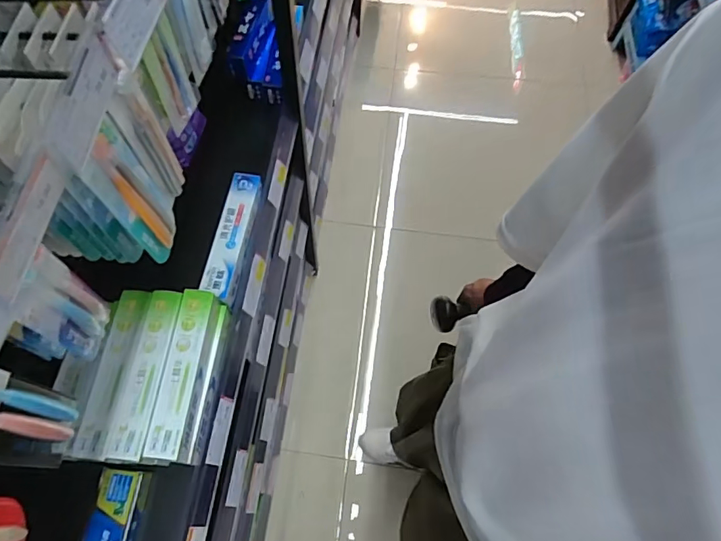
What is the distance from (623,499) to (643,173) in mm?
191

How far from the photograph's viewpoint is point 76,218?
44.5 centimetres

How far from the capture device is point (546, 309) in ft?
1.265

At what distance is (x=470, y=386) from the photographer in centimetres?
47.8

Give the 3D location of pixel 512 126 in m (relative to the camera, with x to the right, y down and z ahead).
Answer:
(0.733, -0.701, 2.376)

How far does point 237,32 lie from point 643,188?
790mm

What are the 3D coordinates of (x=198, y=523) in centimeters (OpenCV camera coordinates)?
(-22.1, 34.5, 63.5)

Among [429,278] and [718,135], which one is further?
[429,278]

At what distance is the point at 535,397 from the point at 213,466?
0.500 metres

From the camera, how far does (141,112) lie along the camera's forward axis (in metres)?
0.472

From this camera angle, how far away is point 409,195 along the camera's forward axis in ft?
7.495

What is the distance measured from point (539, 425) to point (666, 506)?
10.5 cm

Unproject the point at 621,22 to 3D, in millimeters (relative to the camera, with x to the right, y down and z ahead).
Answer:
(1082, -1032, 2072)

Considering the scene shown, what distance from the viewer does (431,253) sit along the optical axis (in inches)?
76.74

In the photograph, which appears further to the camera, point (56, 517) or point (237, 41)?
point (237, 41)

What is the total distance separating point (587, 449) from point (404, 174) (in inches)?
81.48

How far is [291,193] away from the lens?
113.1cm

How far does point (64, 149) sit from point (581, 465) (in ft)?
1.282

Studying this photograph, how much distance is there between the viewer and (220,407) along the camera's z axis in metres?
0.691

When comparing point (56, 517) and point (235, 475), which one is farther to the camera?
point (235, 475)

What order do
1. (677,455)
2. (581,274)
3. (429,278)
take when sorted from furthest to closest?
1. (429,278)
2. (581,274)
3. (677,455)

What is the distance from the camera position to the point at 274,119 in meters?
0.994

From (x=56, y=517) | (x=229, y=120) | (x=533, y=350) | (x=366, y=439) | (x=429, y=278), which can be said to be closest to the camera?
(x=533, y=350)
